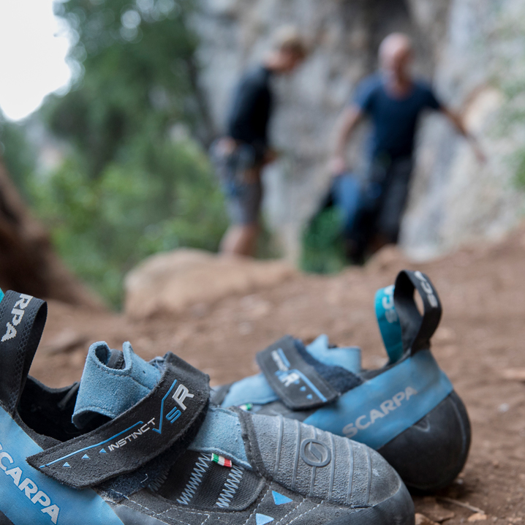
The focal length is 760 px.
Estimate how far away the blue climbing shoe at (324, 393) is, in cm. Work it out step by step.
Edge pixels: (211, 398), (460, 398)
Actual size across the view ≈ 15.6 cm
Size in pixels = 460 - 211 = 249 px
Distance from the camera = focal length * actual size / size in pixels = 760 * 15.6 / 249 = 47.6 cm
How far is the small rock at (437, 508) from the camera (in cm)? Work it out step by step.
Edge pixels: (416, 499), (450, 519)
Actual size across the view ≈ 2.5 cm
Size in pixels = sqrt((450 - 416)^2 + (519 - 499)^2) = 39 px
Distance from the camera = focal length * actual size / size in pixels = 760 * 2.5 / 39 = 48.7 cm
